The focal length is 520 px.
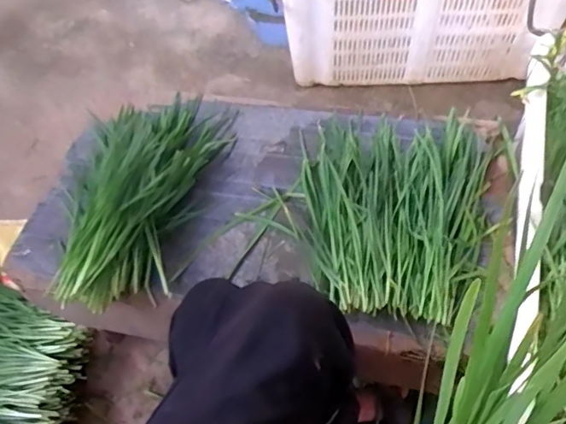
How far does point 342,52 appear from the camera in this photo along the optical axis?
129.3 cm

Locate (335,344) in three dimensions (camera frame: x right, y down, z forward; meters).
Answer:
(0.047, 0.119, 0.464)

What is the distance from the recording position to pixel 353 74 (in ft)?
4.43

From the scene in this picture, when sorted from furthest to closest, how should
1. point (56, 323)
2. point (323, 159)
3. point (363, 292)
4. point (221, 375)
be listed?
point (56, 323), point (323, 159), point (363, 292), point (221, 375)

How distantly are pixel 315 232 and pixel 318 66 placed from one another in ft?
2.30

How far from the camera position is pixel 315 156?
0.85m

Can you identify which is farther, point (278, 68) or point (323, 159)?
point (278, 68)

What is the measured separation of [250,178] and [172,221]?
0.15m

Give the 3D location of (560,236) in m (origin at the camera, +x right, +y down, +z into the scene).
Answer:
(0.361, 0.032, 0.674)

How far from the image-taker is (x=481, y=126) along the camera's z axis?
845mm

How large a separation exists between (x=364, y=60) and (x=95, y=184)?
78.2 centimetres

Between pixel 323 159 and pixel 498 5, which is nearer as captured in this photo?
pixel 323 159

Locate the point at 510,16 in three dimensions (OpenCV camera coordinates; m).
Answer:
(0.511, -0.437, 1.172)

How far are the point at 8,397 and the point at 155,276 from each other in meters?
0.36

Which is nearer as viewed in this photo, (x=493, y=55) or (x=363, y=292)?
(x=363, y=292)

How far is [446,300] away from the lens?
65.9 cm

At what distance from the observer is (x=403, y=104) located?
1.28 metres

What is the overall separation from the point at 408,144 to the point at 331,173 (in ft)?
0.46

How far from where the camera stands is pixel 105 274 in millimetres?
681

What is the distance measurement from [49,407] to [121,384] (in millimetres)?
126

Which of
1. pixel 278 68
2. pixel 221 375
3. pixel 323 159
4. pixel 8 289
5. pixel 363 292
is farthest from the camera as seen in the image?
pixel 278 68

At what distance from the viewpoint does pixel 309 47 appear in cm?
127.6

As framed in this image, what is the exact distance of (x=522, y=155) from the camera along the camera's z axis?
28.58 inches
